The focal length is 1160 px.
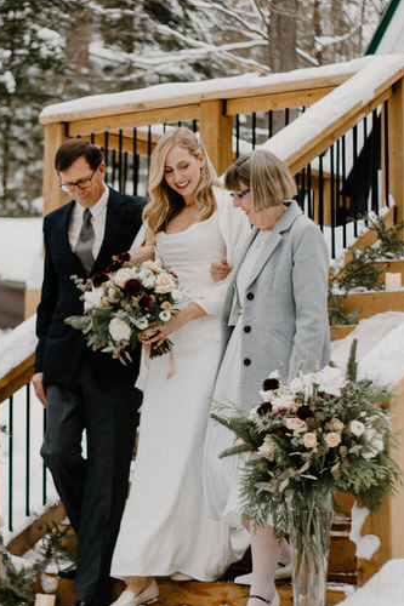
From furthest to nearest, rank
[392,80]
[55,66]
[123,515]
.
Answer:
[55,66] > [392,80] > [123,515]

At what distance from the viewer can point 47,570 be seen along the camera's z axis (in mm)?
4901

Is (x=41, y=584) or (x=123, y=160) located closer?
(x=41, y=584)

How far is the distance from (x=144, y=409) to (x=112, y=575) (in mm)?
644

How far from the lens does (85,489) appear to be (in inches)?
179

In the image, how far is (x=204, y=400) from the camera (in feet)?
14.5

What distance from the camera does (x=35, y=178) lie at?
669 inches

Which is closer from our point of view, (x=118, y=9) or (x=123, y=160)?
(x=123, y=160)

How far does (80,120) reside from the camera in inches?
282

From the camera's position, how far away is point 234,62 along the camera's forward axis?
13.7 m

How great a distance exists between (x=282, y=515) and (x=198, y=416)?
76cm

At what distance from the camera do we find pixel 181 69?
15.9m

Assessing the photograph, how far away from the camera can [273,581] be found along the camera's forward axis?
415 cm

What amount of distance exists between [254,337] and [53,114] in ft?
11.3

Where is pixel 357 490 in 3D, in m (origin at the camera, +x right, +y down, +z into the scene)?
(0.49, 0.59, 3.67)

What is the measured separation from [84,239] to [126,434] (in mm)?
816

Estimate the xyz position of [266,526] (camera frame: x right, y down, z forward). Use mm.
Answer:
(219, 763, 3981)

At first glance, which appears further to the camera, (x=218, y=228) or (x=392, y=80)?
(x=392, y=80)

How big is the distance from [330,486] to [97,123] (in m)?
4.02

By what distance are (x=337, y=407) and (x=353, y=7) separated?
15.7 m

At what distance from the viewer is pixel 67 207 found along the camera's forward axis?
4.84 m

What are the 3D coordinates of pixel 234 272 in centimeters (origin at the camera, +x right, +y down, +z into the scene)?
(12, -12, 438)

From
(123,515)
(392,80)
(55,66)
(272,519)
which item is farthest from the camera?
(55,66)
